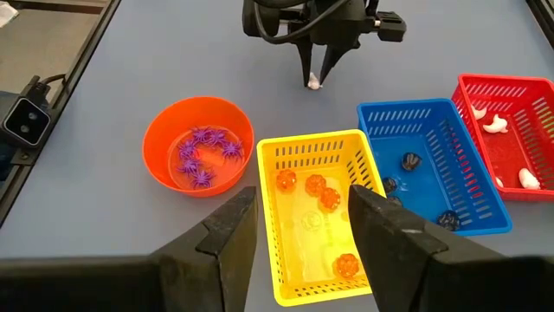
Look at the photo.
> Looking at this photo, what's the depth of the blue basket @ (407, 117)?
(a) 0.333 m
(b) 0.214 m
(c) 0.088 m
(d) 0.137 m
(a)
> What forward advance puts the fingertips level with the orange bowl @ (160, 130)?
(a) 0.123 m
(b) 0.375 m
(c) 0.215 m
(d) 0.655 m
(c)
> How far laterally do the gripper fingers have to travel to be aligned with the blue basket @ (407, 117)?
(a) 0.146 m to the left
(b) 0.146 m to the right
(b)
> the depth at the yellow basket @ (294, 152)?
(a) 0.305 m
(b) 0.181 m
(a)
> How far in front of the end effector tip, along its axis, is the red basket @ (511, 130)?
(a) 0.144 m
(b) 0.464 m
(c) 0.258 m
(c)
